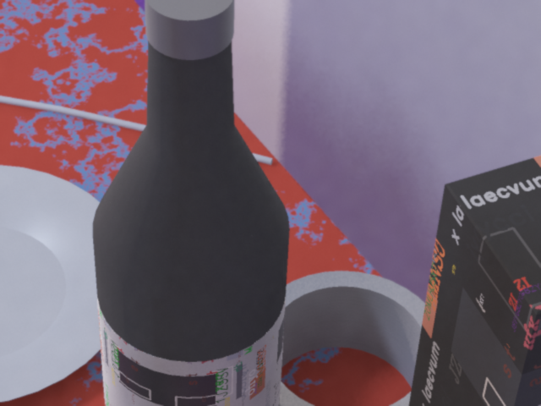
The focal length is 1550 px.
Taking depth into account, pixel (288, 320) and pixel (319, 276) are 2.7 cm apart.
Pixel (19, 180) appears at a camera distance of 85.2 cm.
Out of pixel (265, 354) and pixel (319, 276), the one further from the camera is pixel (319, 276).
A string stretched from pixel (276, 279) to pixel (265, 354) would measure 4.1 cm.
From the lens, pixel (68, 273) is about 81.8 cm away.
